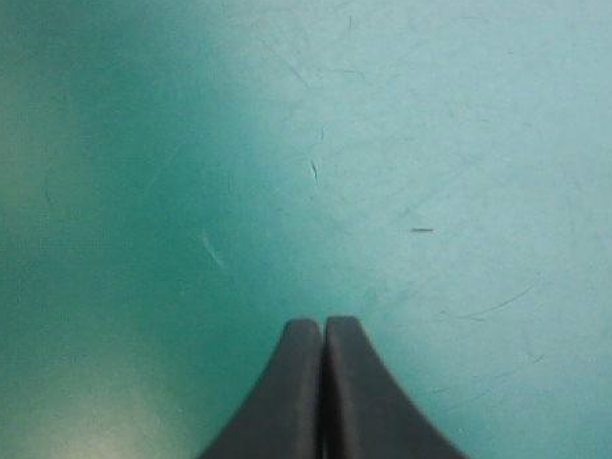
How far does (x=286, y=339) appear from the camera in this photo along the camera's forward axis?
0.352 ft

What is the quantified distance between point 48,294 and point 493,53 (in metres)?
0.217

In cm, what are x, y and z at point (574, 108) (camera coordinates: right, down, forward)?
(11.3, -5.1, 27.2)

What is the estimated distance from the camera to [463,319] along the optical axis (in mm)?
260

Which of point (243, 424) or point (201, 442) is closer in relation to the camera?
point (243, 424)

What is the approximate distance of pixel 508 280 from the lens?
261mm

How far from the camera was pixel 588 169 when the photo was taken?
0.267 m

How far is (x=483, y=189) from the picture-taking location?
27.0 cm

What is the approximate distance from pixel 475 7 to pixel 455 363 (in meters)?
0.155

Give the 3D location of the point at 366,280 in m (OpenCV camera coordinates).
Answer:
(0.025, 0.021, 0.267)

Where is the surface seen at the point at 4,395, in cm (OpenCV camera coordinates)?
(-12.2, 6.7, 27.3)

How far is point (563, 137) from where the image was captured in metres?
0.270

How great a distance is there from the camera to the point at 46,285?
11.02 inches

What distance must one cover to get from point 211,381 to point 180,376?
13mm

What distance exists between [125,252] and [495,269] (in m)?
0.153

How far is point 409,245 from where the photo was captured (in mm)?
268

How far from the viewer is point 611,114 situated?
270 mm

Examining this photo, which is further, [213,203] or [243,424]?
[213,203]

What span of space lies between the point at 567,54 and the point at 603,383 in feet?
0.447

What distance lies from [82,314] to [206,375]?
0.192 feet

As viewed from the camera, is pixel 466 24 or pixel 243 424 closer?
pixel 243 424
